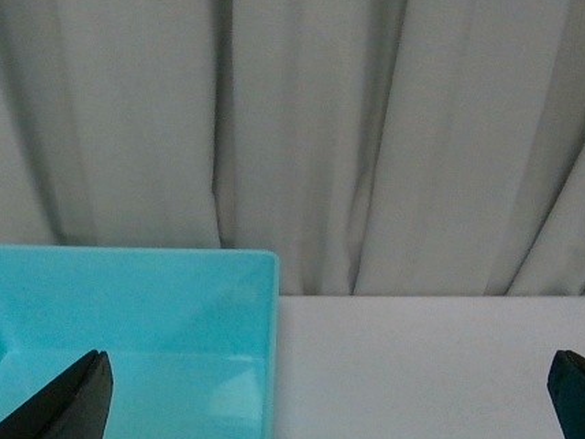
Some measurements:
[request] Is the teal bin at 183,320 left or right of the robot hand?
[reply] left
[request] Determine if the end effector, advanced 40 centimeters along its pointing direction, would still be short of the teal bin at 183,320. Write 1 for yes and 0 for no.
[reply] 0
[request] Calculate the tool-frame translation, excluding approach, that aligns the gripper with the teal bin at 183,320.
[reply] 8.1 centimeters to the left / 20.8 centimeters down
